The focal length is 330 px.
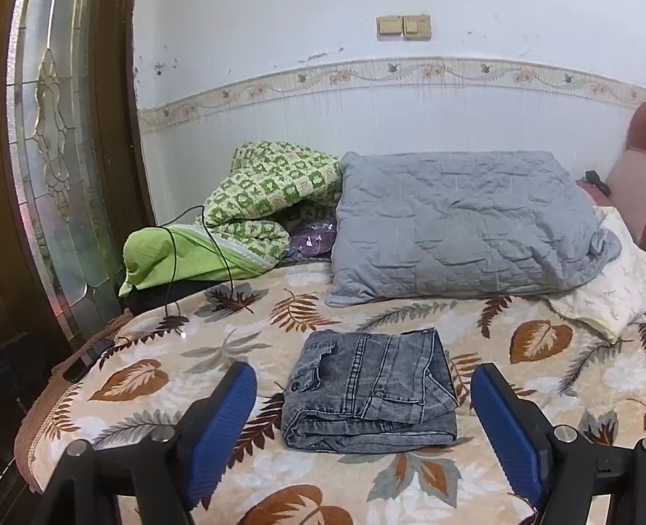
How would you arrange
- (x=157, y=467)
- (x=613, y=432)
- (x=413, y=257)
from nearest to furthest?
(x=157, y=467), (x=613, y=432), (x=413, y=257)

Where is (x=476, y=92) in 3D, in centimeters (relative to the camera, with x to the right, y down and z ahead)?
(47.8, -55.6, 88.8)

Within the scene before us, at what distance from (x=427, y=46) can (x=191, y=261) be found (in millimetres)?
947

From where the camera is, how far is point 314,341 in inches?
21.24

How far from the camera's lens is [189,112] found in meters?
1.162

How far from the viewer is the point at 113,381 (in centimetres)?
51.8

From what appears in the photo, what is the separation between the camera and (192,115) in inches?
45.82

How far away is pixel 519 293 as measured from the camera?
24.70 inches

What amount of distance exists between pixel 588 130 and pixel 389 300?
3.074 feet

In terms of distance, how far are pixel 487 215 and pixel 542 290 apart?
206 millimetres

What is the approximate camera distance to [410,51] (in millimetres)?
893

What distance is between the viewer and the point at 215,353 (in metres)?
0.601

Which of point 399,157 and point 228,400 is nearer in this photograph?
point 228,400

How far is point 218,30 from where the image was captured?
39.50 inches

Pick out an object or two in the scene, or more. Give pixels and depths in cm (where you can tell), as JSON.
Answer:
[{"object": "green quilt", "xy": [257, 196], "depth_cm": 82.0}, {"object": "grey denim pants", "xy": [372, 391], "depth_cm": 40.7}, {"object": "grey pillow", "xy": [463, 223], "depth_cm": 66.2}, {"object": "leaf-patterned blanket", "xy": [301, 516], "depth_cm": 29.2}, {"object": "cable", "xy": [174, 269]}]

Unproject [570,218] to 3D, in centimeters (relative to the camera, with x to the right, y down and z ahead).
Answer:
(52.8, -10.1, 57.0)

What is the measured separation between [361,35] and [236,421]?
1.149 m

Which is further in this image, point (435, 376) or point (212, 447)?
point (435, 376)
